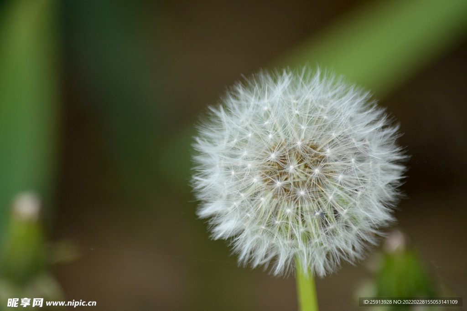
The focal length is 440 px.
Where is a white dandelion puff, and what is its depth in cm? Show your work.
Pixel: (297, 171)
Edges: (194, 145), (396, 197)
Size in pixels = sqrt((396 - 194)^2 + (197 - 145)^2) = 209 px
Actual size ≈ 4.4 cm
Depth = focal length * actual size / size in pixels = 440 * 4.4 / 209 = 9.3 cm
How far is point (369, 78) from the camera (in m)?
0.117
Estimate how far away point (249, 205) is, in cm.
9.1
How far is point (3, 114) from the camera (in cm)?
12.0
